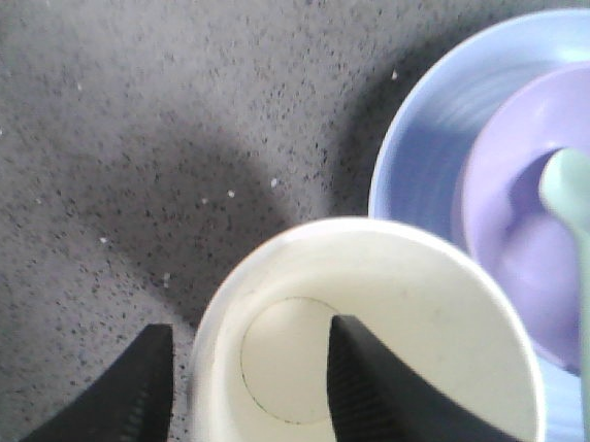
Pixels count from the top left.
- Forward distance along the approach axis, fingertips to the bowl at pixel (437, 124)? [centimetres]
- 14.8 centimetres
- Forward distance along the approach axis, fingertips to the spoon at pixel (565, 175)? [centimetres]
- 13.5 centimetres
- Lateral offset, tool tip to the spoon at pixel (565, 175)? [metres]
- right 0.153 metres
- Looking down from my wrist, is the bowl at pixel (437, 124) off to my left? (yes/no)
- no
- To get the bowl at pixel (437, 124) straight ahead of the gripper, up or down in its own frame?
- up
